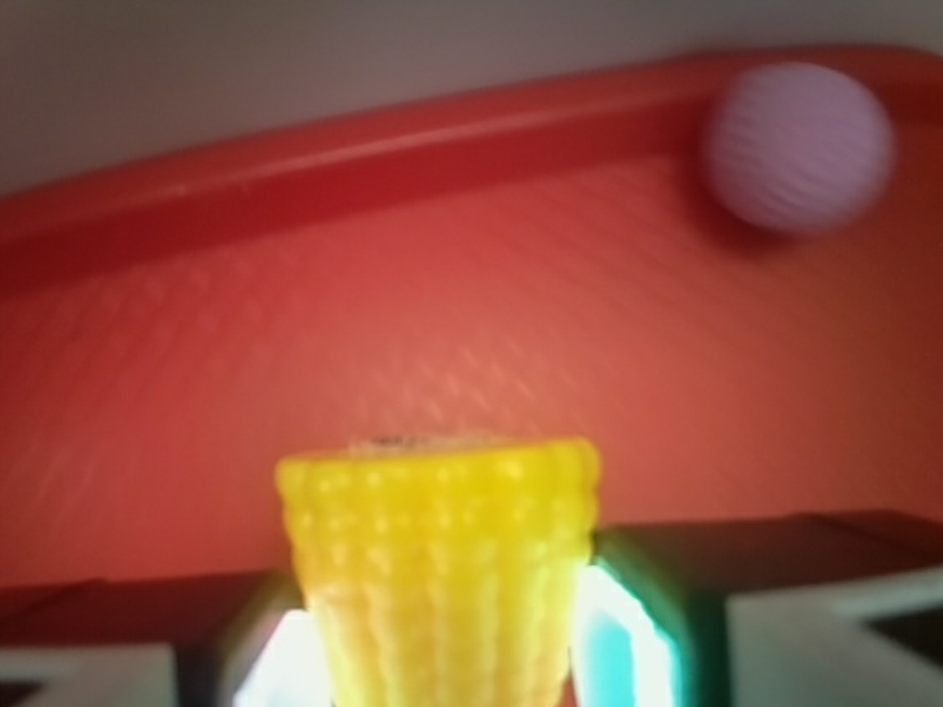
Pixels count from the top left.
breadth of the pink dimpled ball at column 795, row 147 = 1.7 inches.
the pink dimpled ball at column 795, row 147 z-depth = 4.8 inches.
